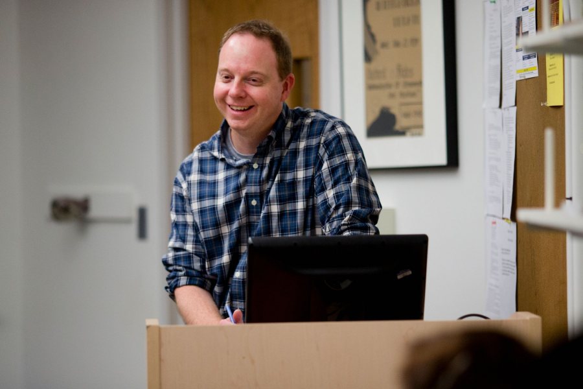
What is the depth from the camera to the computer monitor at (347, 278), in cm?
420.9
